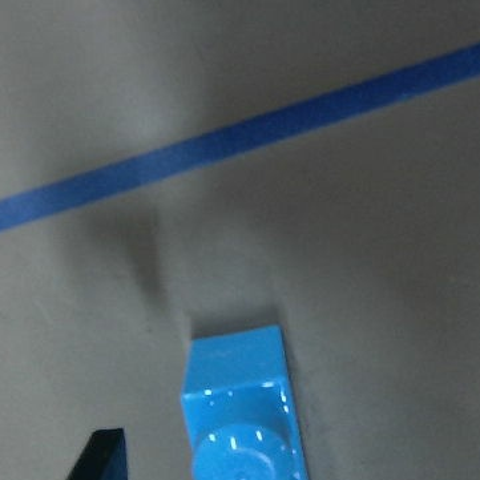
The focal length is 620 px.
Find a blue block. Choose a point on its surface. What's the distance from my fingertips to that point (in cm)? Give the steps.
Where the fingertips would meet: at (317, 436), depth: about 16.0 cm
Blue block: at (249, 475), depth: about 16.9 cm
Ahead = object depth - fingertip depth = 16.9 - 16.0 = 0.9 cm
Right of the fingertips: about -1.8 cm
Down from the fingertips: about 1.4 cm
Total distance = sqrt(ahead^2 + right^2 + down^2) = sqrt(0.9^2 + (-1.8)^2 + 1.4^2) = 2.5 cm
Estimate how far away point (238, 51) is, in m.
0.19
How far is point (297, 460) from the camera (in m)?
0.18
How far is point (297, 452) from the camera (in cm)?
17.7
